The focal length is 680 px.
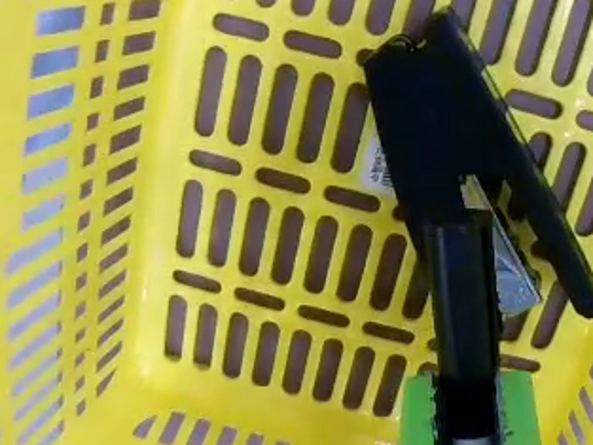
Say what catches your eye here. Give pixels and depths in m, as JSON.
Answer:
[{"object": "marker", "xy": [463, 330], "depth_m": 0.133}]

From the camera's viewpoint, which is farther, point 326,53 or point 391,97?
point 326,53

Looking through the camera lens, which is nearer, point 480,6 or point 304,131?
point 480,6

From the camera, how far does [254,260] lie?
0.922 feet

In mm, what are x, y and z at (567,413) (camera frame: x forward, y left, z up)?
(271, -115, -84)

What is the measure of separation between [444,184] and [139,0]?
0.401 feet

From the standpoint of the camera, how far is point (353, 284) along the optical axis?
276mm

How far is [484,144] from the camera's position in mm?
217

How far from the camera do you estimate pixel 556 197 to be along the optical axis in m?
0.222

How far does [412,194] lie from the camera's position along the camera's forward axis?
0.230 m

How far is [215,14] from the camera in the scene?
0.249 m

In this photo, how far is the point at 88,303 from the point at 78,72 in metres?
0.092

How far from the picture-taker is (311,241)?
0.895 ft

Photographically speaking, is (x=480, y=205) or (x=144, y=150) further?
(x=144, y=150)

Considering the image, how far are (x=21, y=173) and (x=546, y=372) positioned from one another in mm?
217

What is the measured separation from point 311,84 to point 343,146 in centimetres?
2.7

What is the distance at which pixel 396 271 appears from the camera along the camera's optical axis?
27.0cm

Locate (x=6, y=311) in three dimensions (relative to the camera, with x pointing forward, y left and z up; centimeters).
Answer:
(20.5, 9.3, -2.7)
